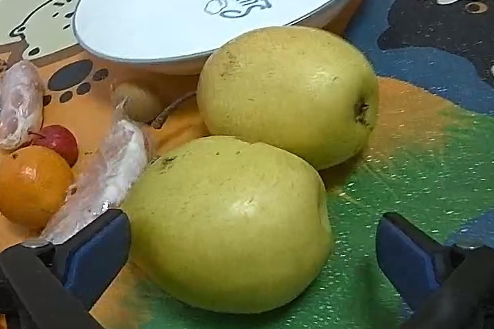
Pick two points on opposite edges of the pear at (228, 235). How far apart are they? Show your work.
Actual span ≈ 6.1 cm
Edges: (214, 136), (240, 312)
Span in pixels = √((240 − 214)² + (312 − 136)²) = 178 px
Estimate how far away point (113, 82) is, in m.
0.32
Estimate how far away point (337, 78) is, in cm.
18.3
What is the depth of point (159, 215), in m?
0.16
